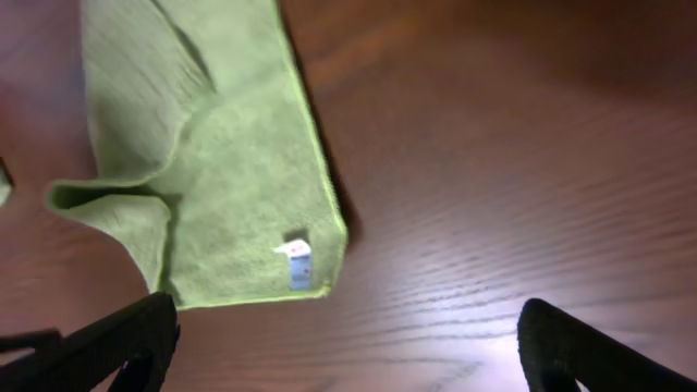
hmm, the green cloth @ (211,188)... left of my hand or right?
left
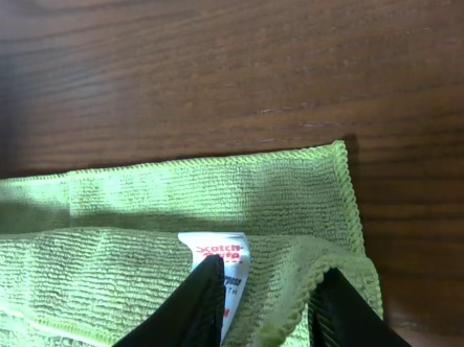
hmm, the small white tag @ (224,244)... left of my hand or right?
left
